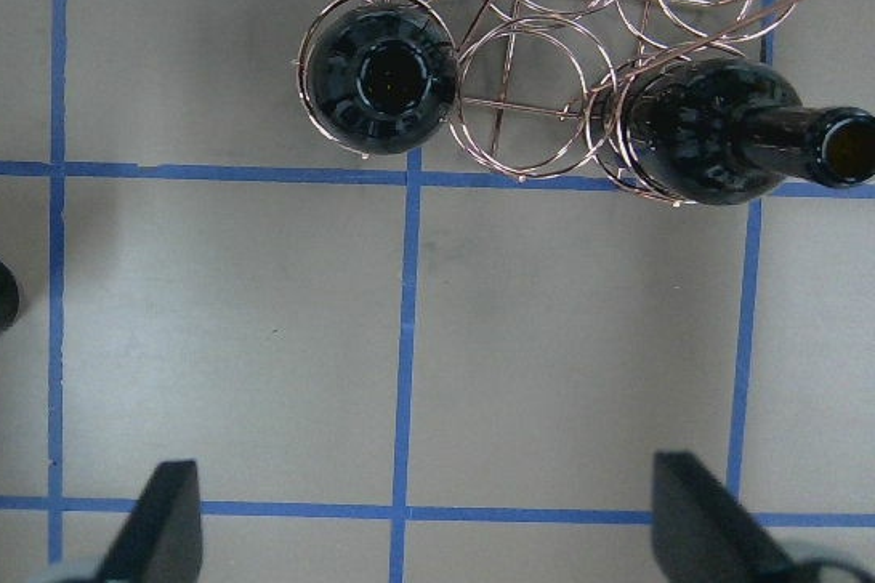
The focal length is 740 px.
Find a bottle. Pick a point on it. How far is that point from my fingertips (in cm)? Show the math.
Where the fingertips would meet: at (421, 472), depth ~ 16.0 cm
Bottle: at (717, 130), depth ~ 33.4 cm
Ahead = object depth - fingertip depth = 33.4 - 16.0 = 17.4 cm
Right of the fingertips ~ 14.5 cm
Down from the fingertips ~ -8.9 cm
Total distance = sqrt(ahead**2 + right**2 + down**2) = sqrt(17.4**2 + 14.5**2 + (-8.9)**2) = 24.3 cm
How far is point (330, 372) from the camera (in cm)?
51.9
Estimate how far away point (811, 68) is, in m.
0.506
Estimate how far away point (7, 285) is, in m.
0.501
